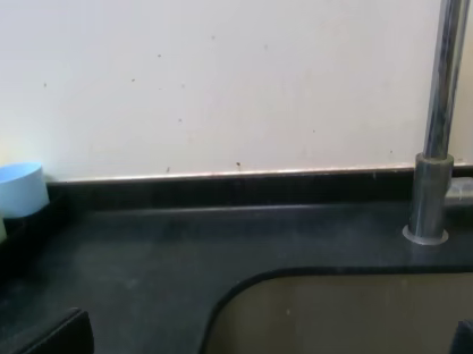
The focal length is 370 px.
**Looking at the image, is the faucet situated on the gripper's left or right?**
right

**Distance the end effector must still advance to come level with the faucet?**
0.263 m

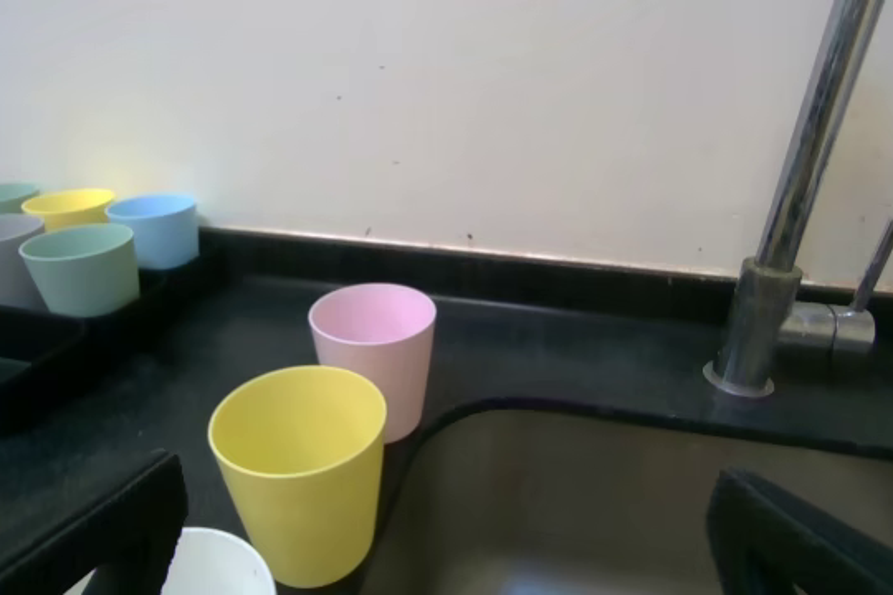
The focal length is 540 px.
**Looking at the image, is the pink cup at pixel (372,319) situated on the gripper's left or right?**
left

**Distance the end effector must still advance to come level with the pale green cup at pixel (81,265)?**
0.274 m

